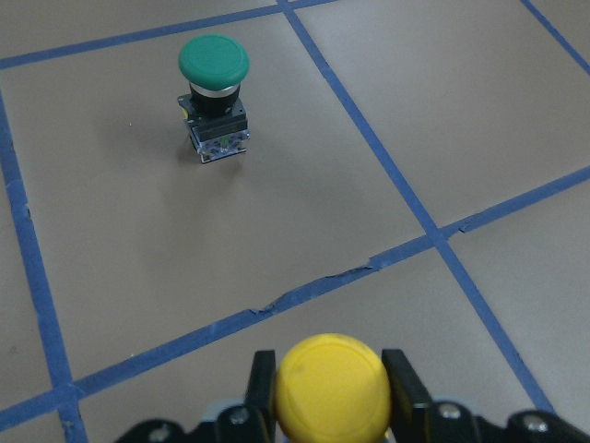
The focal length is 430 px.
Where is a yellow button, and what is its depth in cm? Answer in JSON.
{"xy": [333, 399], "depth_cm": 13.2}
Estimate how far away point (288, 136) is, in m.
0.311
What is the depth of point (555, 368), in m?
0.261
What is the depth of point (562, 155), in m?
0.339
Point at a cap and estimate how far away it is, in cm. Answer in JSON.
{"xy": [214, 62], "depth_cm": 23.3}
